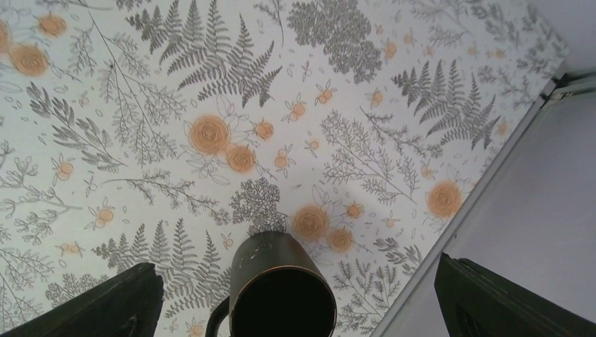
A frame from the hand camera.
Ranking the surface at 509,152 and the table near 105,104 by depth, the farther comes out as the surface at 509,152.
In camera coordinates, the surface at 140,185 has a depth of 12 inches.
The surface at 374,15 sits 14 inches from the camera.
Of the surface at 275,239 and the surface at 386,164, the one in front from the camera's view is the surface at 275,239.
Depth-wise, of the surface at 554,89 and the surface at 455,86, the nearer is the surface at 455,86.
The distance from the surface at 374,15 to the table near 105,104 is 12 inches.
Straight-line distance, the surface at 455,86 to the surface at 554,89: 7 inches.
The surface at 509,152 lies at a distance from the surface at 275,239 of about 13 inches.
